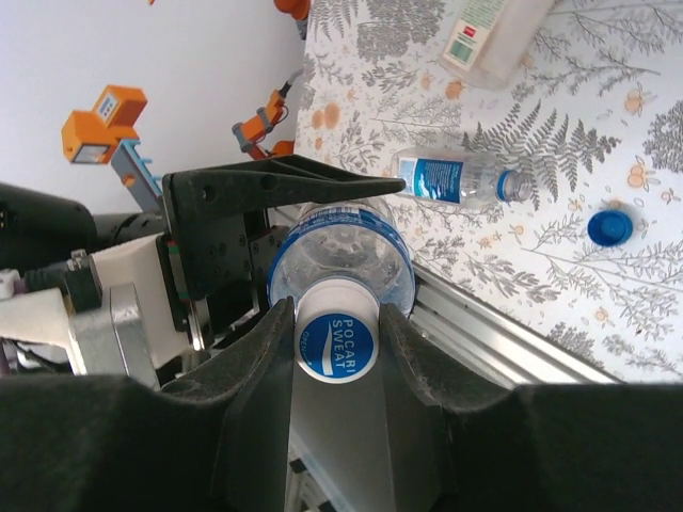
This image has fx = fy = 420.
If the slim bottle at (491, 37) and the cap at (337, 344) were swept rightward together in the camera's view, which of the slim bottle at (491, 37) or the cap at (337, 344) would be at the back, liable to be bumped from behind?
a: the cap b: the slim bottle
-> a
Would it be wrong to say the gripper is to the left of the slim bottle at (491, 37) in the wrist camera image?
a: no b: yes
-> a
If the camera were focused on the slim bottle at (491, 37), would switching to the cap at (337, 344) mean focusing farther away?
a: no b: yes
-> a
